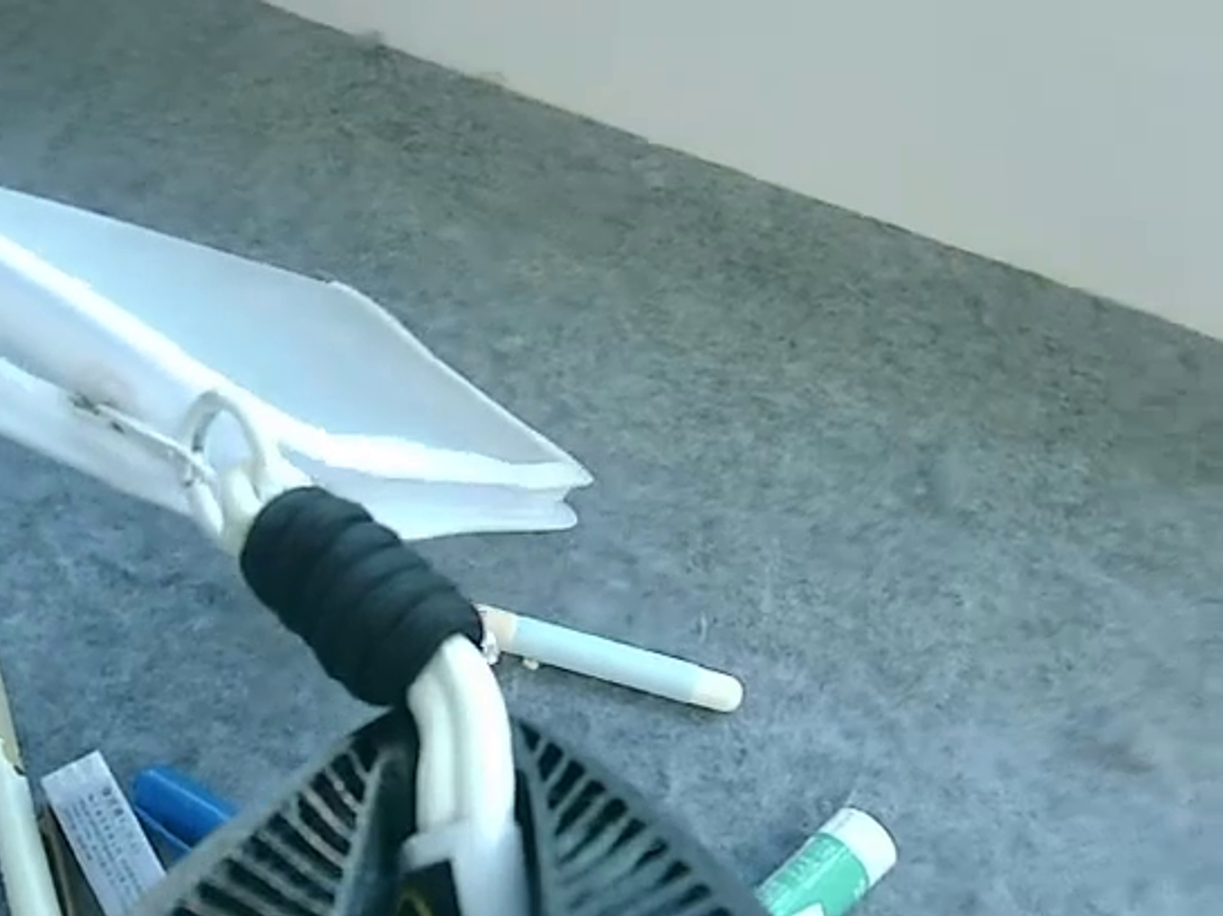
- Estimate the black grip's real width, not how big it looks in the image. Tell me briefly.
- 0.7 inches or so.
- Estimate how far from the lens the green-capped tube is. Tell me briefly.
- The depth is 10.5 inches.
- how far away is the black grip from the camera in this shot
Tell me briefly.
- Its depth is about 4.8 inches.
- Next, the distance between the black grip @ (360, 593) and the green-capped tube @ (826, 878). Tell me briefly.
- Around 7.6 inches.
